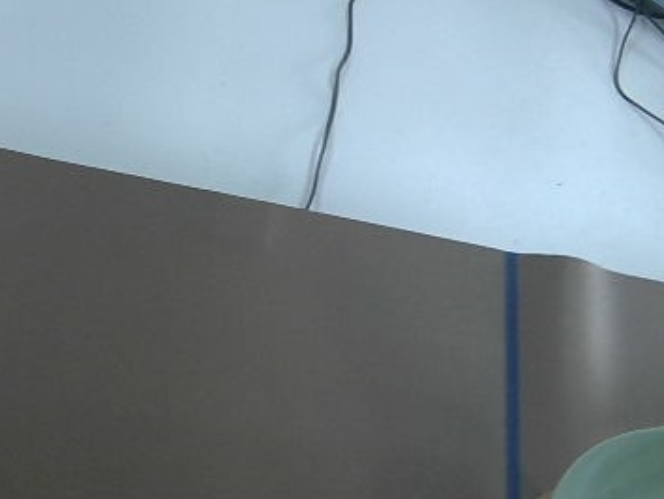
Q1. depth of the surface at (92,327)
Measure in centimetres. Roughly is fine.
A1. The depth of the surface at (92,327) is 56 centimetres.

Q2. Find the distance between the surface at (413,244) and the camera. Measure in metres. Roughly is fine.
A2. The surface at (413,244) lies at roughly 0.65 metres from the camera.

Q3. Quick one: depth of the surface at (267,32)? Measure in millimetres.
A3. Relative to the camera, the surface at (267,32) sits at a depth of 832 millimetres.

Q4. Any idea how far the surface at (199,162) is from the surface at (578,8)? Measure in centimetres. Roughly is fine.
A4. The estimated distance from the surface at (578,8) to the surface at (199,162) is 49 centimetres.

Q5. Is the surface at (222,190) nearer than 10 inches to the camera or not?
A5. no

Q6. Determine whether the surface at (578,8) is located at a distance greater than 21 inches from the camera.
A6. yes

